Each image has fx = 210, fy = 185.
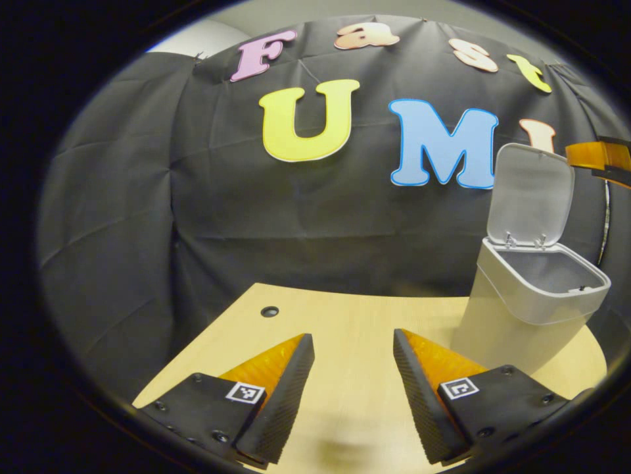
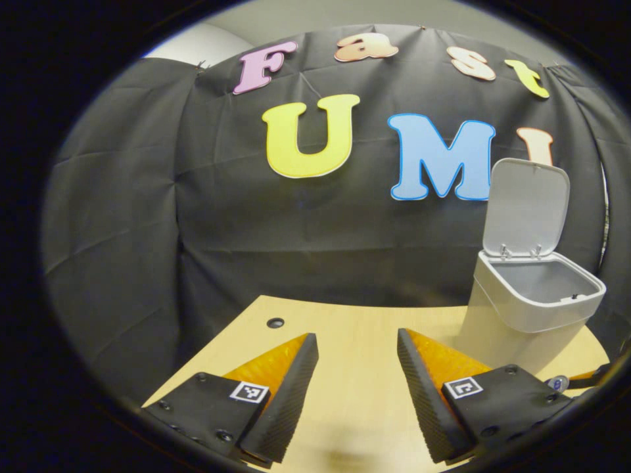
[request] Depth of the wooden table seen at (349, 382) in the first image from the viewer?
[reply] 12.3in
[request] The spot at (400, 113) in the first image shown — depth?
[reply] 20.2in
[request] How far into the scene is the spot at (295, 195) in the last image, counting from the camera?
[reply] 27.2in
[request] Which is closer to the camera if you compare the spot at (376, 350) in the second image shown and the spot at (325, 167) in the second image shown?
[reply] the spot at (376, 350) in the second image shown
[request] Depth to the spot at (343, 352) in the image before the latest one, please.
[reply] 15.7in
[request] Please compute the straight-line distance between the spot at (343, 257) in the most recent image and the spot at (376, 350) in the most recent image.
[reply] 14.4in
